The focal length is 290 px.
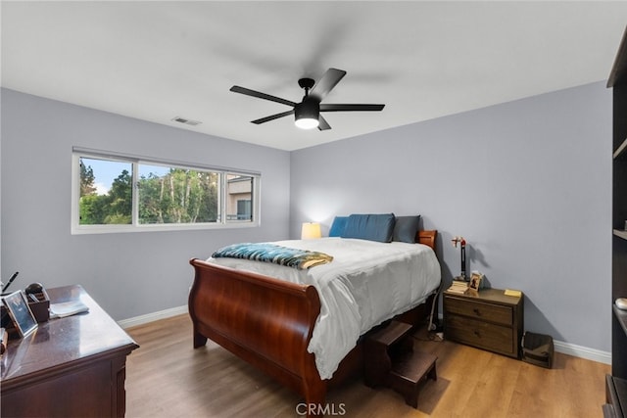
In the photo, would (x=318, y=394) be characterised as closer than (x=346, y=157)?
Yes

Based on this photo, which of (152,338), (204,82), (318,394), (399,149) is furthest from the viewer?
(399,149)

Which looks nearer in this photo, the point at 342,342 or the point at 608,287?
the point at 342,342

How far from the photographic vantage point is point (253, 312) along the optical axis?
79.7 inches

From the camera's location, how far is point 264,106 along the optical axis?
114 inches

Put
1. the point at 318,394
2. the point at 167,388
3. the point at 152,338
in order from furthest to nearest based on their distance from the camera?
the point at 152,338
the point at 167,388
the point at 318,394

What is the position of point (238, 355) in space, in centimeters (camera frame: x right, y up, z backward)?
(-57, -111, -216)

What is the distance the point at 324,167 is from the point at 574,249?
304 centimetres

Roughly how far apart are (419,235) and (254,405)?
238 centimetres

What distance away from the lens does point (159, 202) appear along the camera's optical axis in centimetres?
354

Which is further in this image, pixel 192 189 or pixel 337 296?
pixel 192 189

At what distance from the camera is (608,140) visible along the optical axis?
232 centimetres

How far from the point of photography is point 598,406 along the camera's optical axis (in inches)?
71.7

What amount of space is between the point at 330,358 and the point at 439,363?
4.25ft

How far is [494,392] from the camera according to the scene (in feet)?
6.48

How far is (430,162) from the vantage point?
3.35 meters

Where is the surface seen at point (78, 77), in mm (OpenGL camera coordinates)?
(-1892, 1059, -2301)

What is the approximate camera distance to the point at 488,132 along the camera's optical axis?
2.93 meters

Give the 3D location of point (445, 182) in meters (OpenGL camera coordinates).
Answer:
(1.49, 0.30, -3.23)

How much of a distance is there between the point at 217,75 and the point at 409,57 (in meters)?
1.46

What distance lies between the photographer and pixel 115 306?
304 cm

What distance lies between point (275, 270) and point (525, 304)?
2.42 meters

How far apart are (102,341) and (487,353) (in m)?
2.86
